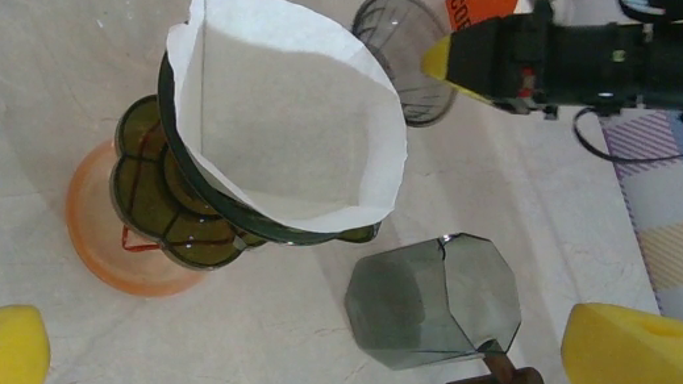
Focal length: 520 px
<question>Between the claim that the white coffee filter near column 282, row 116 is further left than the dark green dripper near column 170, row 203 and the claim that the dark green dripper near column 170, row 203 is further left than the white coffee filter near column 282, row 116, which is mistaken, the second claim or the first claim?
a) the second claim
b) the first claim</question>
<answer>b</answer>
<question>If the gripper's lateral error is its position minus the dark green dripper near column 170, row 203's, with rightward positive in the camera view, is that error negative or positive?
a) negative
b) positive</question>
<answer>b</answer>
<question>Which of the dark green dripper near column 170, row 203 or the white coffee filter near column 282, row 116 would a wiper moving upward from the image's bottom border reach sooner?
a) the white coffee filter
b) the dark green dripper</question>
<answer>b</answer>
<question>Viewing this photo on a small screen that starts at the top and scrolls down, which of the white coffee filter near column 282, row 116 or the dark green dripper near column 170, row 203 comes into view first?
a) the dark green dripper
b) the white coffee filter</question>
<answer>b</answer>
